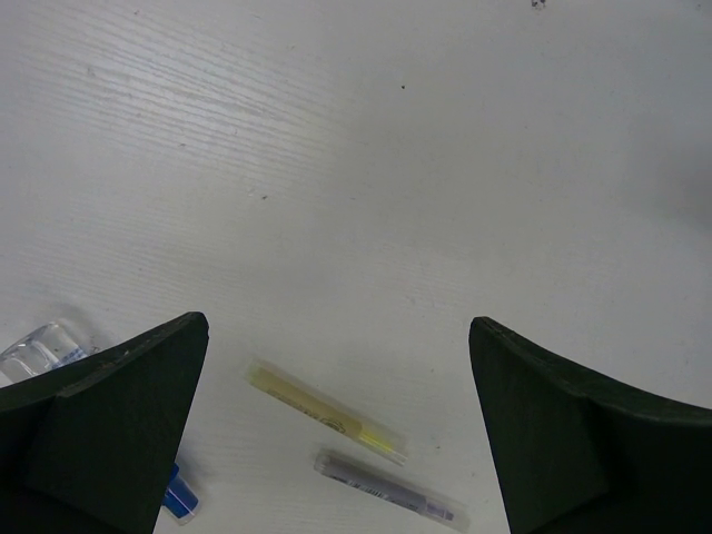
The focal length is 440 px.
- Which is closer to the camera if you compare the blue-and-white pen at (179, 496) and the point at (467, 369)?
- the blue-and-white pen at (179, 496)
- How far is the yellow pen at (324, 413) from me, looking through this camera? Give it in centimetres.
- 27.4 cm
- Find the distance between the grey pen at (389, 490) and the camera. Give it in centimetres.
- 28.5 cm
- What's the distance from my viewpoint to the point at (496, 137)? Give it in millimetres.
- 289 mm
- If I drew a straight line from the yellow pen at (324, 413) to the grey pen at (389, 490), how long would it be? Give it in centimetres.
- 7.0 cm
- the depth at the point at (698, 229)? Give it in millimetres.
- 335 mm
